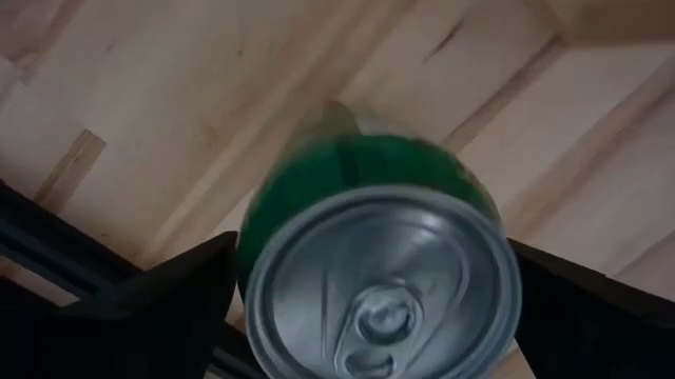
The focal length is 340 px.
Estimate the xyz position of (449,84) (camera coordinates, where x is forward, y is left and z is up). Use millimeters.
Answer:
(172, -56, 55)

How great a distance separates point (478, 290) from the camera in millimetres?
80

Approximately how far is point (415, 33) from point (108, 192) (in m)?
0.18

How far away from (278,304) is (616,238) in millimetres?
225

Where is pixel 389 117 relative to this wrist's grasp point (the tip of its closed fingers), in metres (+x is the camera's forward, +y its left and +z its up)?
(0.067, -0.016, 0.058)

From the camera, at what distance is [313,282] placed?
7.6 cm

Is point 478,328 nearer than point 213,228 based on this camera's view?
Yes

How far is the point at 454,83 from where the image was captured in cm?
17.2

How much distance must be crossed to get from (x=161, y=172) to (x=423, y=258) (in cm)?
15.6

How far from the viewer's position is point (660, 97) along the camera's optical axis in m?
0.18

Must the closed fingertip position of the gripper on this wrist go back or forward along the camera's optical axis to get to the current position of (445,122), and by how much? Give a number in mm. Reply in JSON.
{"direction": "forward", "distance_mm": 69}

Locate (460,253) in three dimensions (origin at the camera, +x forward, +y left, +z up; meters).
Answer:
(0.077, -0.027, -0.014)

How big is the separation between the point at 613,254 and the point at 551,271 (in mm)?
180

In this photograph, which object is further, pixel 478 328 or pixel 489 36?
pixel 489 36

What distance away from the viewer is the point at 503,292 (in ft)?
0.26

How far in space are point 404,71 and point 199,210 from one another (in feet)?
0.43

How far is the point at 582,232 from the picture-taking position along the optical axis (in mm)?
205

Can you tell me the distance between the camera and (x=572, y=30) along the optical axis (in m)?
0.16

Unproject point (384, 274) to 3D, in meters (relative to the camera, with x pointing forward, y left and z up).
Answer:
(0.076, -0.010, -0.018)

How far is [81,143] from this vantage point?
17.4 centimetres

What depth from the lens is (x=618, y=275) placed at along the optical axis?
0.22 m

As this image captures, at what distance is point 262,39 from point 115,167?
0.10 metres

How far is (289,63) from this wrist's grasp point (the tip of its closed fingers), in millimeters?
105

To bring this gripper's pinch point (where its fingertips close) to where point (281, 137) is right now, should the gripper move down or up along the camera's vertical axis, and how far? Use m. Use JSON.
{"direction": "up", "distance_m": 0.048}
